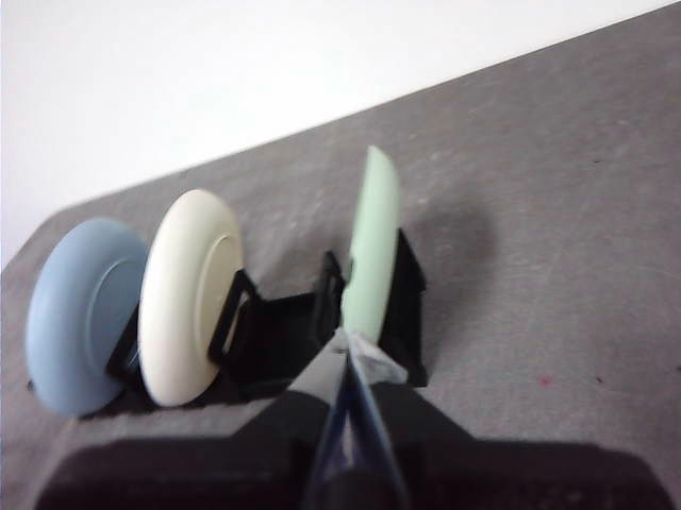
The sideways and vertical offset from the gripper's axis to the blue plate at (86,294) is 229 mm to the left and 114 mm down.
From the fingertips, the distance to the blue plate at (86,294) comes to 369 mm.
